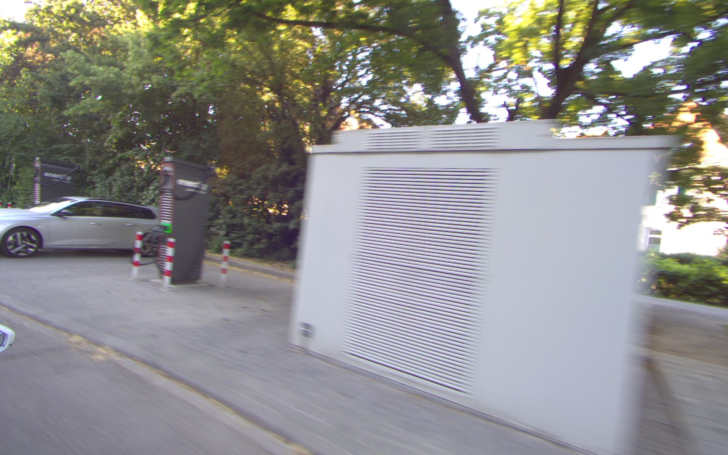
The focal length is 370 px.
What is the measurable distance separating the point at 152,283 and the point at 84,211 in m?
4.80

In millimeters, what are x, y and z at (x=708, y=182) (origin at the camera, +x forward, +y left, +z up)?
(10302, -9428, 1471)

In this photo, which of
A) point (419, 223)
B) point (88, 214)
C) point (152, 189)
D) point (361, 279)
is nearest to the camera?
point (419, 223)

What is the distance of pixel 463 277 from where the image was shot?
11.1 ft

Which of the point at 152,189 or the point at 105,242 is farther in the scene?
the point at 152,189

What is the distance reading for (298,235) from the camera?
13.0 m

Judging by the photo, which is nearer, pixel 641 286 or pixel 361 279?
pixel 641 286

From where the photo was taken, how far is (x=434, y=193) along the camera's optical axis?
357 centimetres

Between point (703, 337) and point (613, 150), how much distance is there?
24.7ft

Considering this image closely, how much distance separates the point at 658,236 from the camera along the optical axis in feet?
8.68

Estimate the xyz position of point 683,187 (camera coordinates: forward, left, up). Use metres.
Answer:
(10.06, -8.53, 1.29)

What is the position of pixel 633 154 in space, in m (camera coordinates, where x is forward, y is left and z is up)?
(2.77, -1.98, 0.59)

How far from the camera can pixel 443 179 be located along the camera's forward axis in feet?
11.6

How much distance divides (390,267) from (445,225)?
2.29ft

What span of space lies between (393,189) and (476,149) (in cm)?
89

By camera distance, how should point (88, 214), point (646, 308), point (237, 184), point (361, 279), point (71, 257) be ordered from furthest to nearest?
point (237, 184) → point (88, 214) → point (71, 257) → point (361, 279) → point (646, 308)

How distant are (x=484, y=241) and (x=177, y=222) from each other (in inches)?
238

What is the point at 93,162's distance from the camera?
1756 centimetres

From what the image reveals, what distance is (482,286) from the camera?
329 cm

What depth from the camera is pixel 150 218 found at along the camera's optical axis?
10.7m

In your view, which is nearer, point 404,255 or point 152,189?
point 404,255

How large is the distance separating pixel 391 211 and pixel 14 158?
24286 millimetres

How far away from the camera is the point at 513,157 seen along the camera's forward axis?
3.23 m
